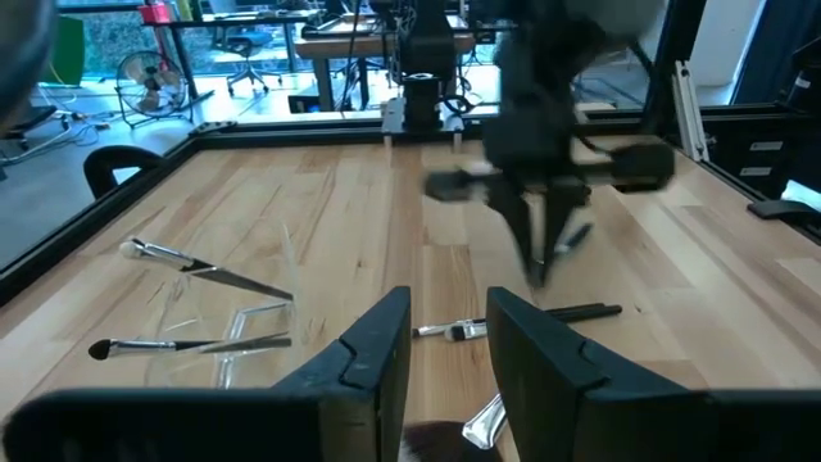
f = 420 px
<question>How far is it from the fingertips to the fluffy brush?</question>
<answer>15.7 cm.</answer>
